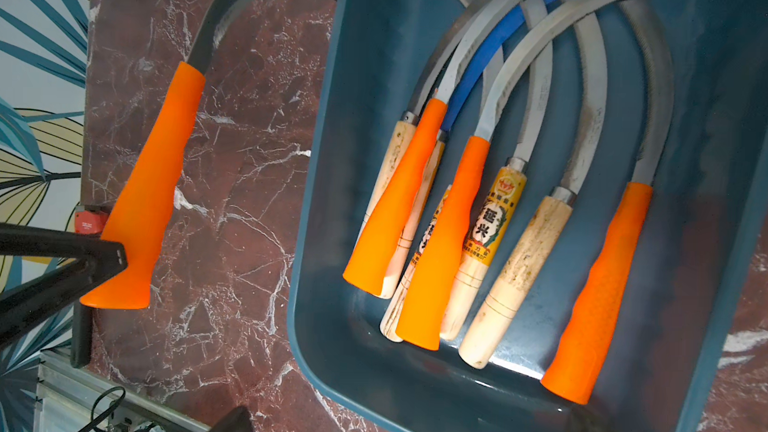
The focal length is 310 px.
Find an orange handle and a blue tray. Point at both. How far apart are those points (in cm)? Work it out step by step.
Orange handle: pixel (570, 376), depth ≈ 21.5 cm
Blue tray: pixel (486, 418), depth ≈ 22.4 cm
Gap in the image plane ≈ 6.3 cm
Depth gap = 22.4 - 21.5 = 0.9 cm
Total distance = √(gap in the image plane² + depth gap²) = √(6.3² + 0.9²) = 6.4 cm
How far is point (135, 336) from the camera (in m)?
0.425
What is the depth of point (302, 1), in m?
0.323
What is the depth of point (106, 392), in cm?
43.8
